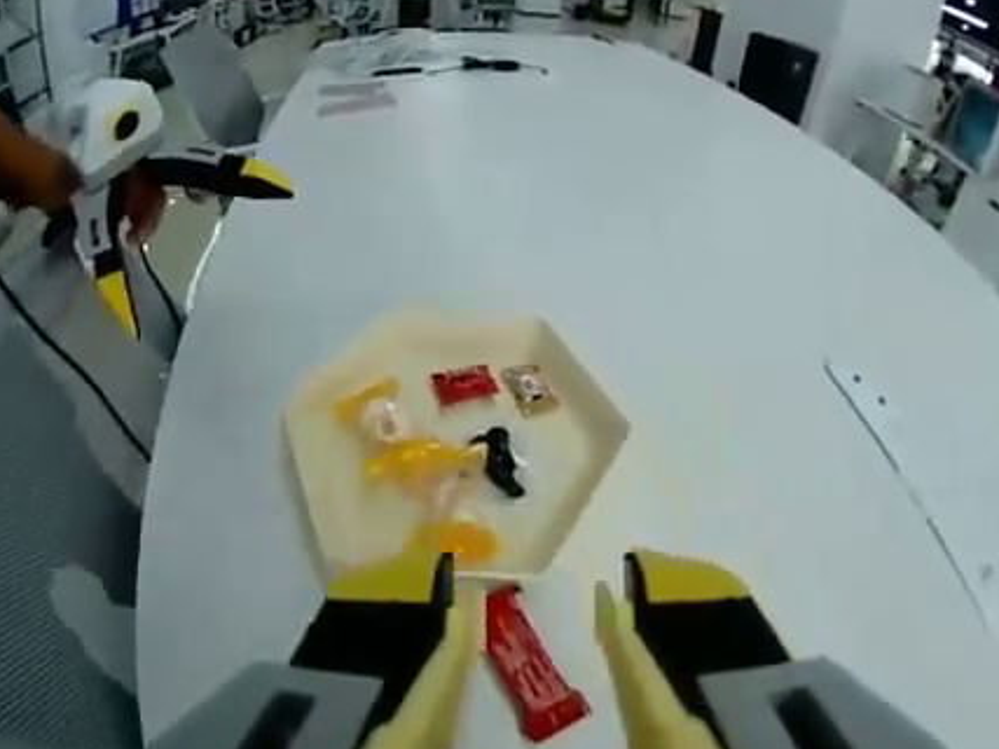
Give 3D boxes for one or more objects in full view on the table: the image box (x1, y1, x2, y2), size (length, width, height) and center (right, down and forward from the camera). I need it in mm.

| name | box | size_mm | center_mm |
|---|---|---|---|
| red candy bar | [487, 585, 590, 742] | [84, 32, 15] | [9, 153, 225] |
| red candy bar | [430, 365, 498, 410] | [43, 21, 19] | [-24, 12, 346] |

